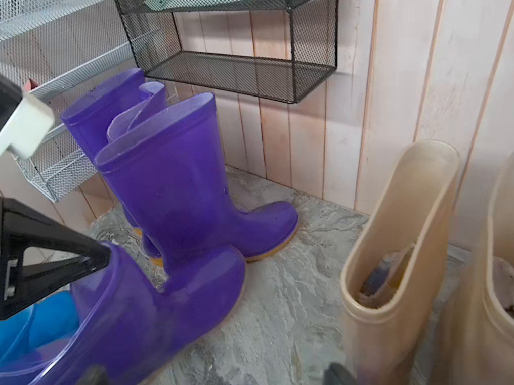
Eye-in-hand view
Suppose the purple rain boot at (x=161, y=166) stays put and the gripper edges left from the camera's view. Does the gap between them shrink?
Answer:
yes
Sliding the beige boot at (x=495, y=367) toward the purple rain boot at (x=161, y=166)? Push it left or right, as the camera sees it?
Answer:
left
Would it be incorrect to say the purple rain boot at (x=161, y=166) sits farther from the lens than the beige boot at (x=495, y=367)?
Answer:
no
